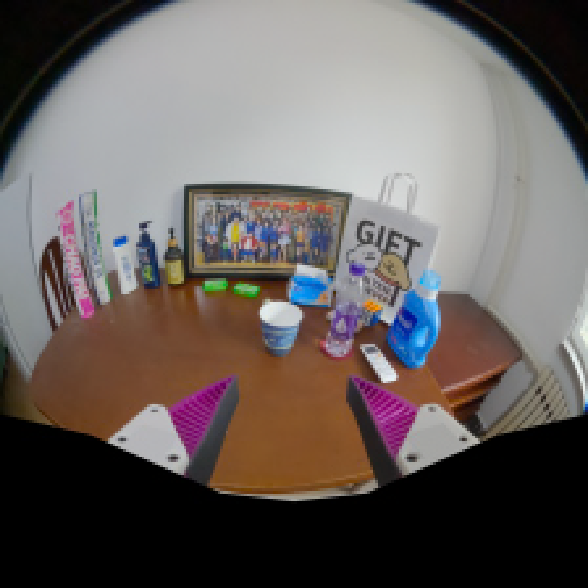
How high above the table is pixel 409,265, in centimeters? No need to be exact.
It's 21 cm up.
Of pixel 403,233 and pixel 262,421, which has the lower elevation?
Pixel 262,421 is lower.
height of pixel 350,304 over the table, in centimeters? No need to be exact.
It's 16 cm up.
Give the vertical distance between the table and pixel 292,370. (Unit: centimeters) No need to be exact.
Its height is 0 cm.
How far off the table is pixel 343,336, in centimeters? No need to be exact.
It's 7 cm up.
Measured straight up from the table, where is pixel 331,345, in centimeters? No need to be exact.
It's 3 cm up.
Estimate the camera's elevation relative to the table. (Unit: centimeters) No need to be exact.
The camera is at 40 cm.
